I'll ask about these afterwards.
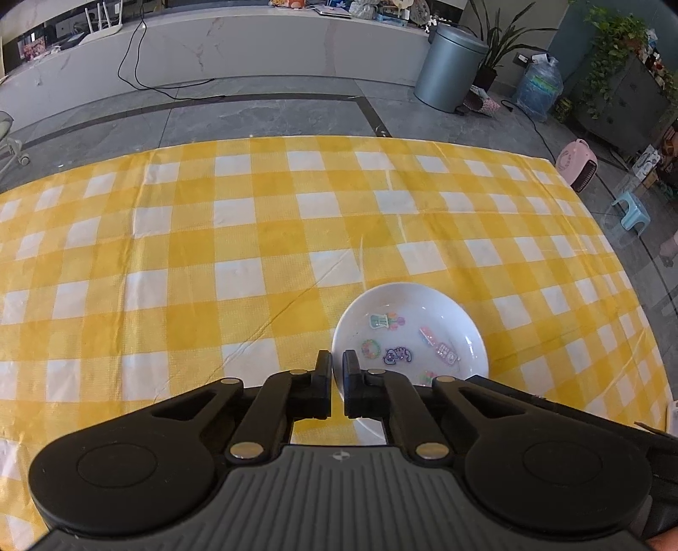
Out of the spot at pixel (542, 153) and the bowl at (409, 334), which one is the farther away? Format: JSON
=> {"result": "spot at pixel (542, 153)"}
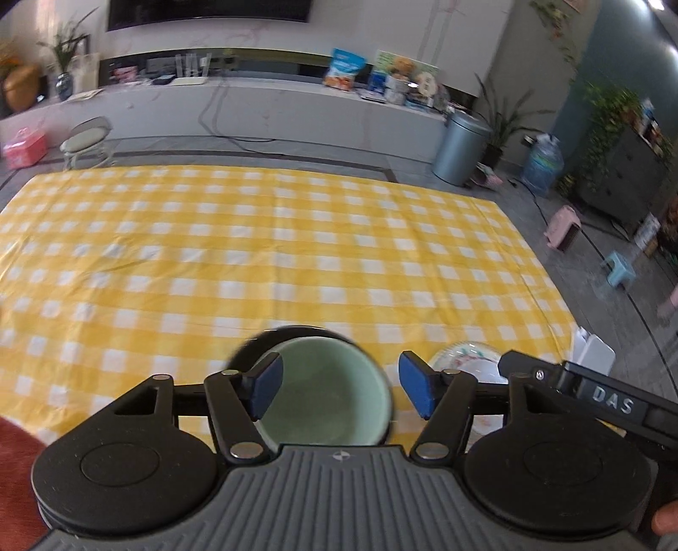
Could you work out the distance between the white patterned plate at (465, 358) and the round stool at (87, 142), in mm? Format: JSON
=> {"result_mm": 1642}
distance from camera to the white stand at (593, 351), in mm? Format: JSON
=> {"result_mm": 359}
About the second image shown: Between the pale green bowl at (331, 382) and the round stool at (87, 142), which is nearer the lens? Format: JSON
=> {"result": "pale green bowl"}
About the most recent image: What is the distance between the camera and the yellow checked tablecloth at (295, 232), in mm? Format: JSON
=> {"result_mm": 463}
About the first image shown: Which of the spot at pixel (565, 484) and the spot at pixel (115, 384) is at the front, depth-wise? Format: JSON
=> {"result": "spot at pixel (565, 484)"}
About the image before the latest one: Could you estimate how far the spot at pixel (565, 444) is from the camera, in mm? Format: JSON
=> {"result_mm": 52}
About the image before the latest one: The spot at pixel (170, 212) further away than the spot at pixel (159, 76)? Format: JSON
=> {"result": false}
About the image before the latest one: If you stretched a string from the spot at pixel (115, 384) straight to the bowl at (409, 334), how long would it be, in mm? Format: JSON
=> {"result_mm": 177}
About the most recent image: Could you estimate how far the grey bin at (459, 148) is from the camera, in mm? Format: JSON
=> {"result_mm": 1545}
